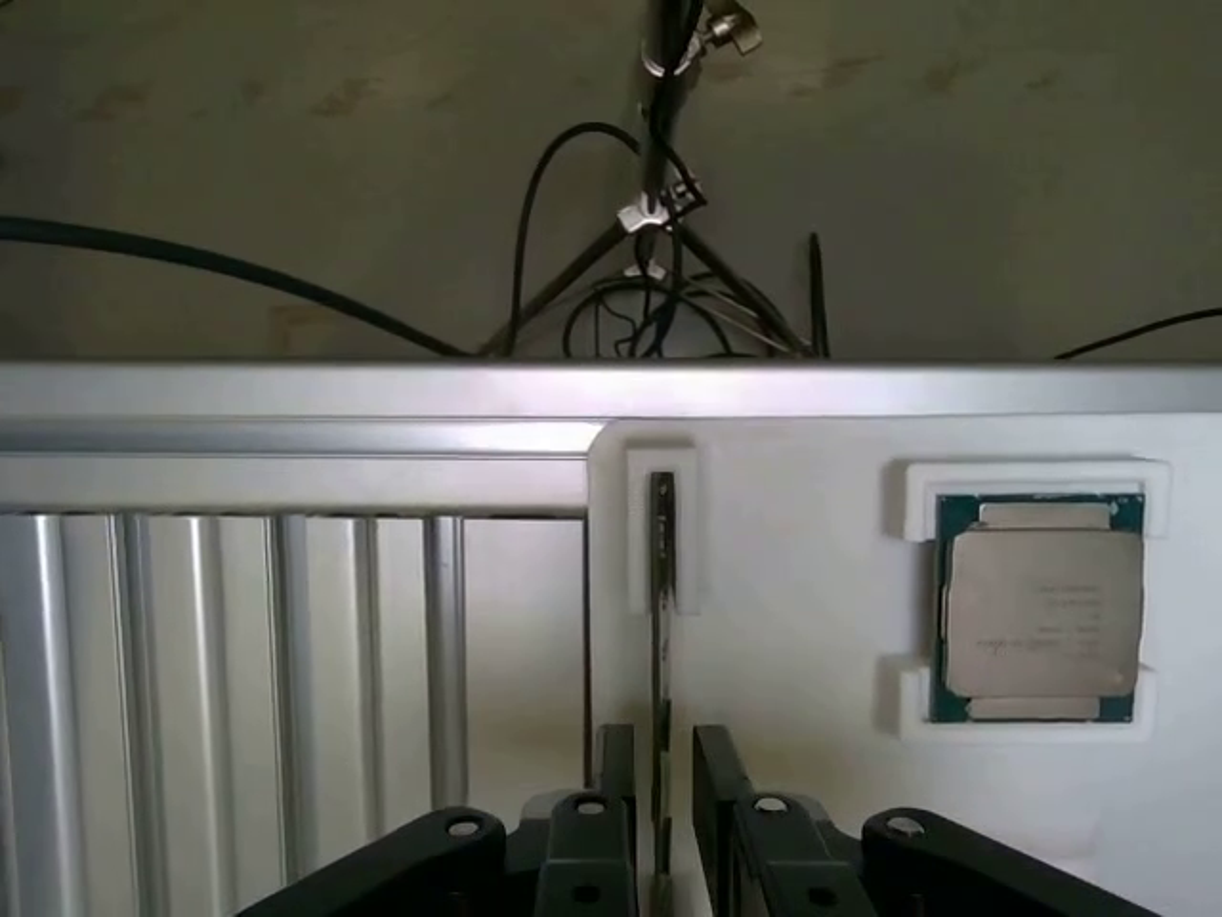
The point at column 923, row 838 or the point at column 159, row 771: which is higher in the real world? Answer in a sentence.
The point at column 923, row 838 is higher.
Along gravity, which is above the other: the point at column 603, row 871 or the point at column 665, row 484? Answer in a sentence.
It's the point at column 603, row 871.
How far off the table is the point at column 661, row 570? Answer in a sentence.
It's 2.6 centimeters up.
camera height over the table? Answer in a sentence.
It's 18.1 centimeters up.
